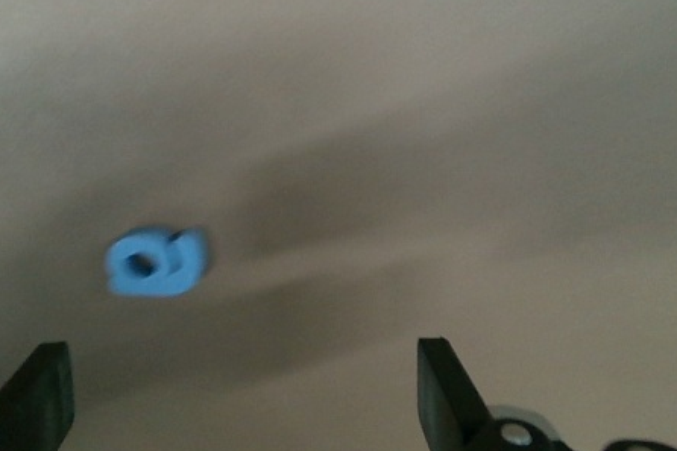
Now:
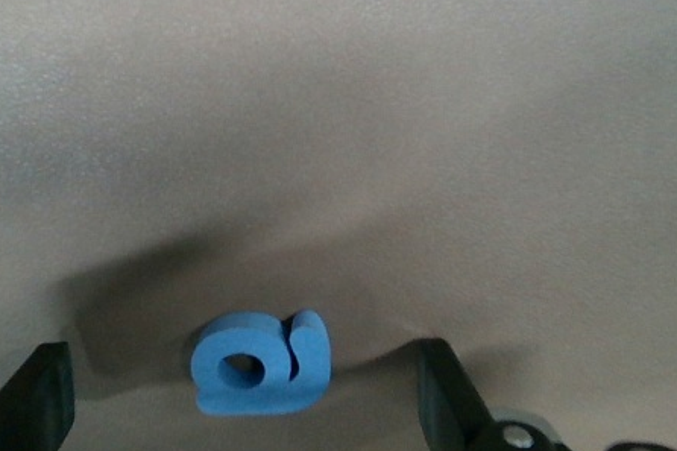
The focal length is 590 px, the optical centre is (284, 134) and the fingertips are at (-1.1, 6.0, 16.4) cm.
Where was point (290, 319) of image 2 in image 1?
[181, 231]
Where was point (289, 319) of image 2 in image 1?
[180, 231]
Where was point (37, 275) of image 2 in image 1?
[3, 202]
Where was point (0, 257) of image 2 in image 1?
out of view
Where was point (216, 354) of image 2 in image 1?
[123, 253]
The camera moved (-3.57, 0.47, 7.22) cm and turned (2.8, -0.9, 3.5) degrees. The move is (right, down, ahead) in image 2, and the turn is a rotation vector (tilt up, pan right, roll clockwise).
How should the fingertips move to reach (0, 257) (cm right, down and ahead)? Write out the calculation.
Same point in image 1: out of view, so can't triangulate
Depth ~ 14.4 cm
Right of the camera = (x - centre x) * depth / focal length = (0 - 284) * 14.4 / 590 = -6.9 cm
Down from the camera = (y - centre y) * depth / focal length = (257 - 134) * 14.4 / 590 = 3.0 cm
From the fingertips = (right, down, depth) - fingertips = (-6.9, 3.0, 14.4) - (-1.1, 6.0, 16.4) = (-5.8, -3.0, -2.0) cm
Would the fingertips close on that exact spot? no
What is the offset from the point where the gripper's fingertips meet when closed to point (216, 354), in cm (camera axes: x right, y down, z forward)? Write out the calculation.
Same point in image 1: (123, 253)
Lens distortion: small
With the camera's turn undone = (123, 253) rotated by (-2.8, 0.9, -3.5) degrees = (140, 292)
Parallax in x = 140 - 216 = -76 px
Pixels from centre = 140 - 284 = -144 px
Depth = (focal length * move right - pixels from centre * move ahead) / parallax = (590 * (-3.57) - (-144) * 7.22) / (-76) = (-2106.3 - (-1039.68)) / (-76) = -1066.62 / (-76) = 14.0 cm
Right of the camera = (x - centre x) * depth / focal length = (216 - 284) * 14.0 / 590 = -1.6 cm
Down from the camera = (y - centre y) * depth / focal length = (354 - 134) * 14.0 / 590 = 5.2 cm
From the fingertips = (right, down, depth) - fingertips = (-1.6, 5.2, 14.0) - (-1.1, 6.0, 16.4) = (-0.5, -0.8, -2.4) cm
Would the fingertips close on that exact spot? yes
